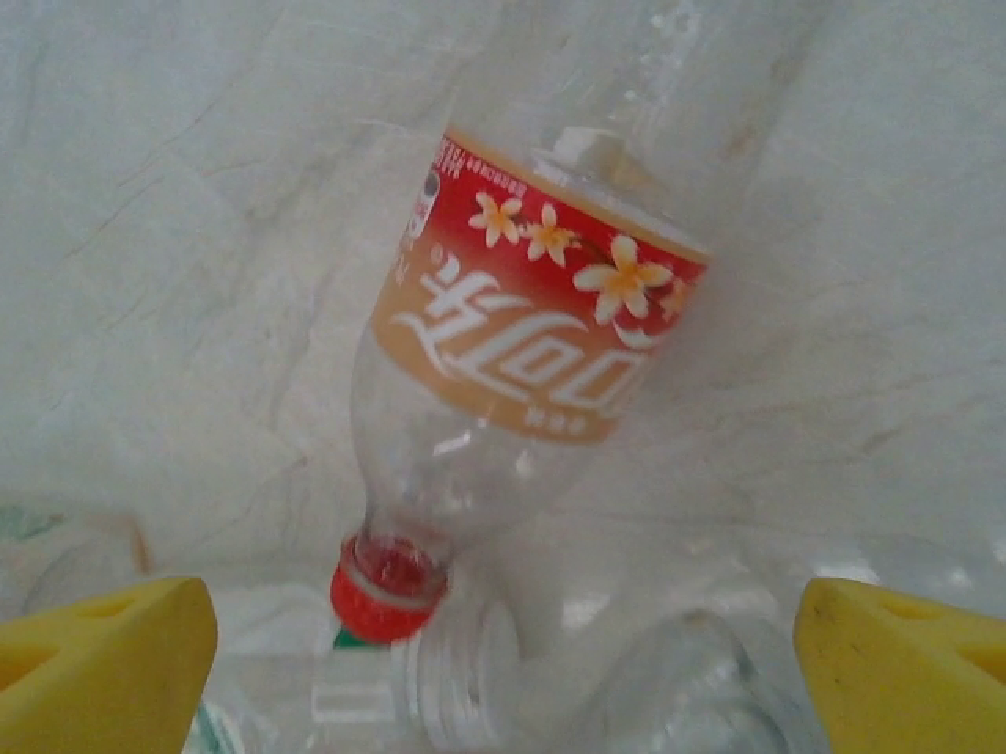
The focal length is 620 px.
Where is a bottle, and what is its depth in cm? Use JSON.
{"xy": [519, 259], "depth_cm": 10.8}
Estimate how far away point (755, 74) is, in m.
0.142
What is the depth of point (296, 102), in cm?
18.6
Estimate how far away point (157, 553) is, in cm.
25.3
